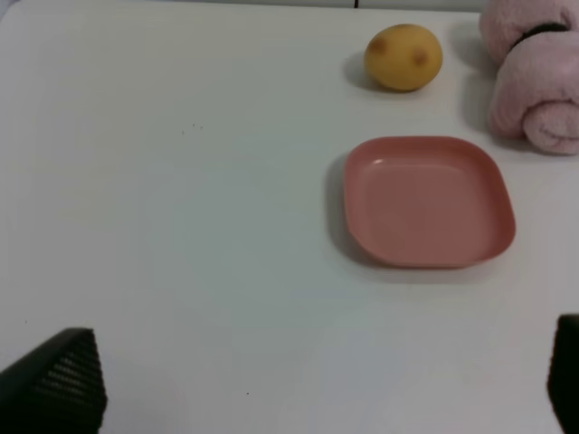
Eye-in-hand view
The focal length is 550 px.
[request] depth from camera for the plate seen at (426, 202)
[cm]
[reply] 46 cm
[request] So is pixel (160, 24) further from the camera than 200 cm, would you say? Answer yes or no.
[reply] no
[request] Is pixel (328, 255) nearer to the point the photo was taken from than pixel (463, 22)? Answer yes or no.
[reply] yes
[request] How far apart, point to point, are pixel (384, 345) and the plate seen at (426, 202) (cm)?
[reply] 14 cm
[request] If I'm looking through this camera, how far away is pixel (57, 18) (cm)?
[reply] 62 cm
